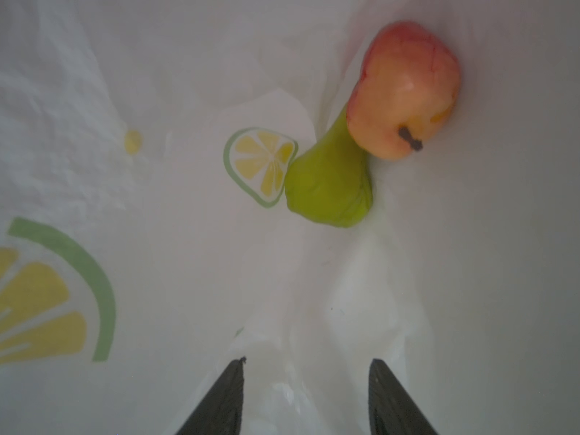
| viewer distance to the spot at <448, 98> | 11.2 centimeters |
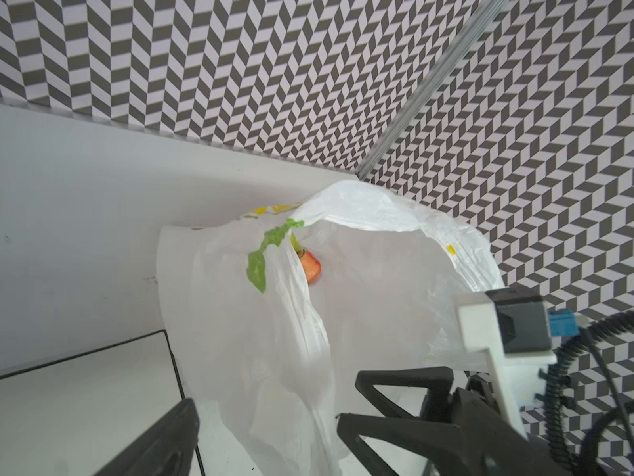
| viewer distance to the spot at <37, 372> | 26.2 centimeters |
